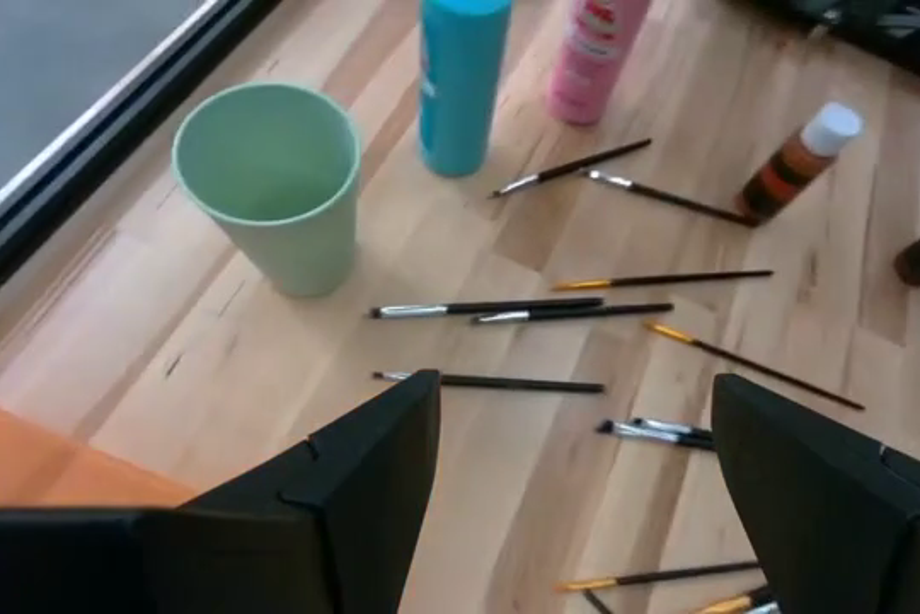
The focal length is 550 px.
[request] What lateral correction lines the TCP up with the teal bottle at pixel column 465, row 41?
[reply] 4 cm left
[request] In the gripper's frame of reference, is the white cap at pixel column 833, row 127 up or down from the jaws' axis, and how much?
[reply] 5 cm up
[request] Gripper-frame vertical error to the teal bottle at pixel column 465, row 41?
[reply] 9 cm up
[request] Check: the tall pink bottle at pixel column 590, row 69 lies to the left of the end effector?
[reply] no
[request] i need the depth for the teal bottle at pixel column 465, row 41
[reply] roughly 29 cm
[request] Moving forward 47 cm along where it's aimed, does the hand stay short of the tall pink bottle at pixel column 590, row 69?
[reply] no
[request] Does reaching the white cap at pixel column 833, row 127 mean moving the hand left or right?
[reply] right
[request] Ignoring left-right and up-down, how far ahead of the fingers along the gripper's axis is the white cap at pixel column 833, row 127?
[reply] roughly 26 cm
